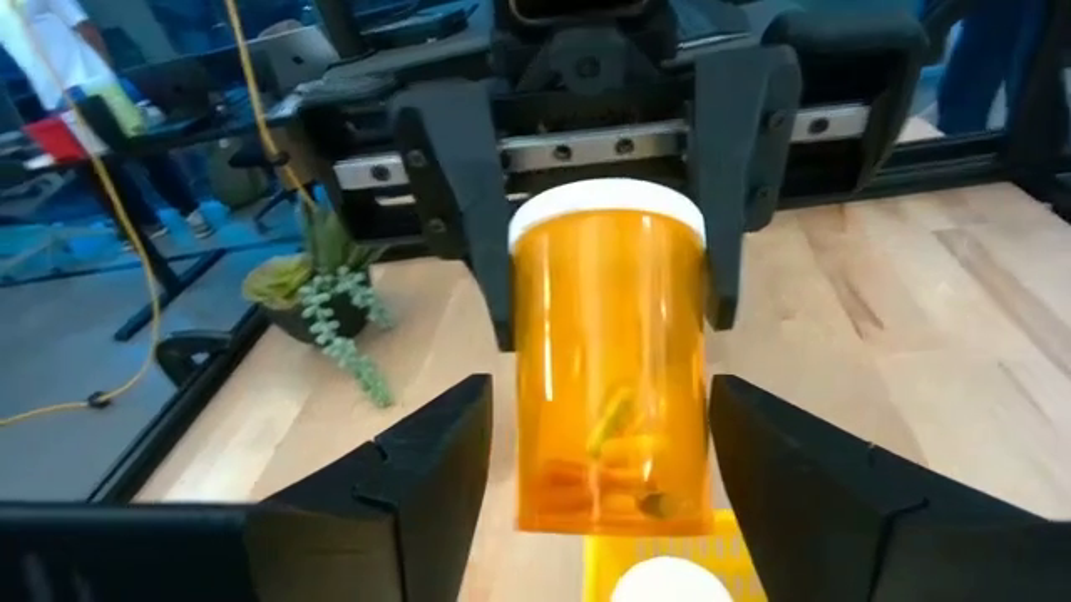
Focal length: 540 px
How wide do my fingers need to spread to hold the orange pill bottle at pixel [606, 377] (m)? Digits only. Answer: 0.038
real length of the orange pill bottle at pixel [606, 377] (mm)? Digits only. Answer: 63
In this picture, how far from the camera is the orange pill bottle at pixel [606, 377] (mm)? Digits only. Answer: 102
